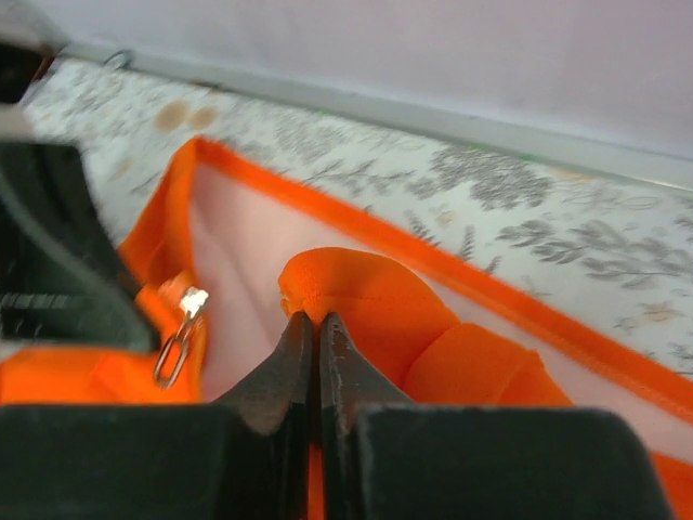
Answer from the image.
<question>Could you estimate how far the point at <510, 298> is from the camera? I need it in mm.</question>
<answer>274mm</answer>
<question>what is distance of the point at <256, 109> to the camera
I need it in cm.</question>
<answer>41.6cm</answer>
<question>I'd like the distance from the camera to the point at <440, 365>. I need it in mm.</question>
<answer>148mm</answer>
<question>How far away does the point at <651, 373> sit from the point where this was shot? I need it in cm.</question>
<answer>23.7cm</answer>
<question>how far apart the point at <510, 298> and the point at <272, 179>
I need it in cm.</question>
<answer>19.5cm</answer>
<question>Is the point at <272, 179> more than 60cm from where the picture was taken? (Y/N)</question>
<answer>N</answer>
